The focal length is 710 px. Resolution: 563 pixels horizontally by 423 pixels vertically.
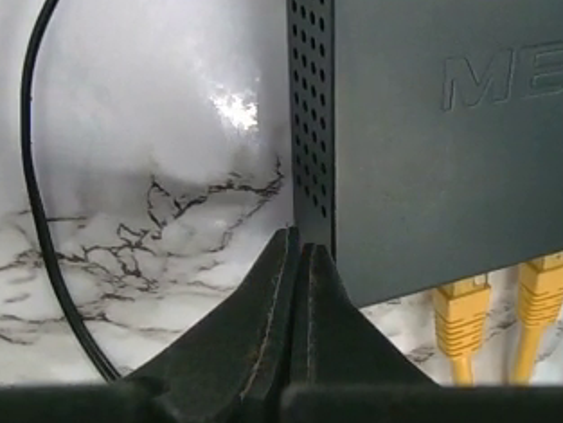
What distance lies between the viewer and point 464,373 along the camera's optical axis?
0.652 feet

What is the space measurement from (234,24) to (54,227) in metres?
0.057

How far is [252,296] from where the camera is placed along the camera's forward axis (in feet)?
0.361

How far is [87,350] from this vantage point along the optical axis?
0.551 ft

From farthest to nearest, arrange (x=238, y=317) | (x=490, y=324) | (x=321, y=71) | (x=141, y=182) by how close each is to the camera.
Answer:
(x=490, y=324), (x=141, y=182), (x=321, y=71), (x=238, y=317)

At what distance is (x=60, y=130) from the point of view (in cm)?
14.3

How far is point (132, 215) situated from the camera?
0.157 meters

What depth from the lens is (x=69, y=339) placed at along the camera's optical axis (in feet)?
0.549

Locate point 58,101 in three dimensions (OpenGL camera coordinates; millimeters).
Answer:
(-43, 22, -140)

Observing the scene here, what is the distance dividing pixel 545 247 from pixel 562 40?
53mm

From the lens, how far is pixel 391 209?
0.481 ft

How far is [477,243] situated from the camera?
0.160 meters

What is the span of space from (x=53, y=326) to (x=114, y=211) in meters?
0.031

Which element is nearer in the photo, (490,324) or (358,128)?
(358,128)

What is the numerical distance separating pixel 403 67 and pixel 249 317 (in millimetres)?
59

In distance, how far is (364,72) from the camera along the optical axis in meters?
0.130

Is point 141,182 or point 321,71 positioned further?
point 141,182

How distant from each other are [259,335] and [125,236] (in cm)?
7.4

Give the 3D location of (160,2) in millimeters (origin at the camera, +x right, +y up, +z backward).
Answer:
(-23, 41, -137)

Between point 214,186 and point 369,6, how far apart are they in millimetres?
57

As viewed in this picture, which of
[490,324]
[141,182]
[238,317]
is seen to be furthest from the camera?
[490,324]

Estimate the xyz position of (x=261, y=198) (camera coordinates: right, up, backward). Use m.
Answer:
(-0.004, 0.003, -0.166)
